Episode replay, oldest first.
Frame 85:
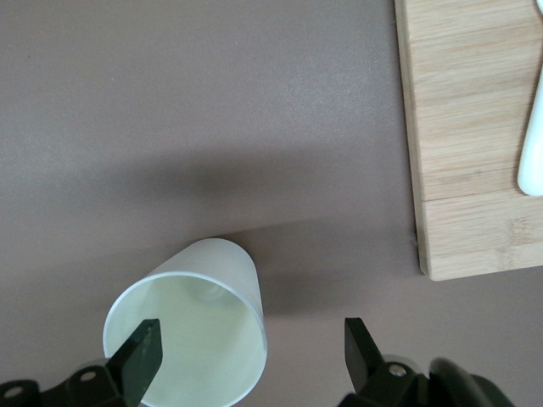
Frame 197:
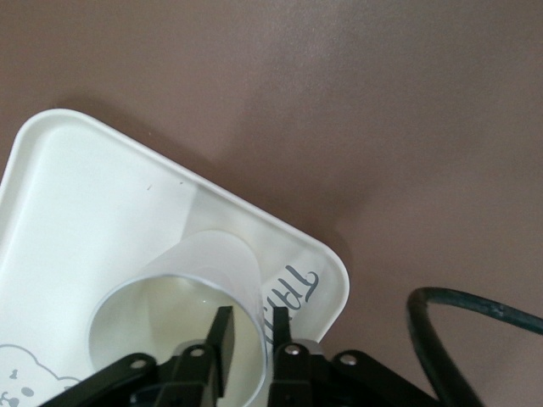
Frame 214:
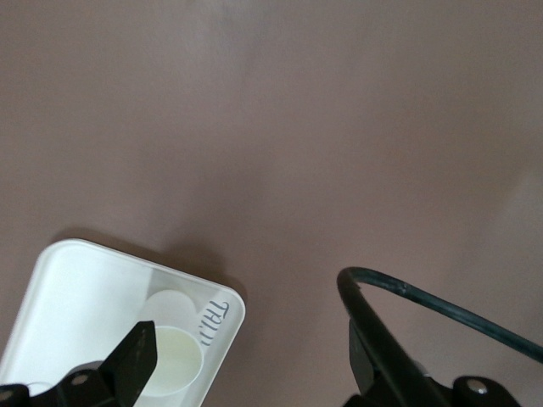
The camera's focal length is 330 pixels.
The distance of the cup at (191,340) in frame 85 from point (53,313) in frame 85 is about five inches.
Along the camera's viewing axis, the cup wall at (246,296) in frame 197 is six inches out.
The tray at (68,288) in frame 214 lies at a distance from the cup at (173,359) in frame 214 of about six inches.
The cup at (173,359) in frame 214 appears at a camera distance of twelve inches.
